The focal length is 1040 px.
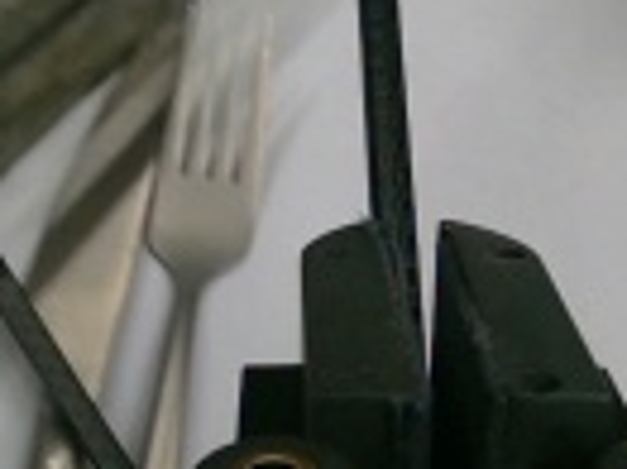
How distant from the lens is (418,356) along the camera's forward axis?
0.280ft

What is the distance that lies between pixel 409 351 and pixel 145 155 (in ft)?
0.536

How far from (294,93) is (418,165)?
0.037m

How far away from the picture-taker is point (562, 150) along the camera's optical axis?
0.872ft

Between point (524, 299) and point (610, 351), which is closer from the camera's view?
point (524, 299)

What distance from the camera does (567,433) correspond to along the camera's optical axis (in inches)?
3.00

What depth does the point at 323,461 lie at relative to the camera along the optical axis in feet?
0.234

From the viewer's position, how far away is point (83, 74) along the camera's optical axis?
0.794 ft

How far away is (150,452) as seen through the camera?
0.646 feet

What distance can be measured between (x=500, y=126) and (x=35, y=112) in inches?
4.56

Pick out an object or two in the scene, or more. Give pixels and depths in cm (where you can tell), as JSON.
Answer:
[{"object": "metal fork", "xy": [203, 208], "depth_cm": 23.5}, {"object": "thin black chopstick", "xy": [375, 7]}]

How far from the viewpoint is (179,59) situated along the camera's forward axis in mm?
262

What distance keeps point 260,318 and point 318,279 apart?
0.127 m

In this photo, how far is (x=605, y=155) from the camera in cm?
26.7

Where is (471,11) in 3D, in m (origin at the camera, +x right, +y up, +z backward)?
(0.045, 0.063, -0.295)

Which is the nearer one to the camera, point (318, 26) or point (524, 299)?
point (524, 299)

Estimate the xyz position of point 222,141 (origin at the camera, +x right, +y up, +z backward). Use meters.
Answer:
(-0.022, 0.022, -0.250)

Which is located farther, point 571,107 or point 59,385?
point 571,107
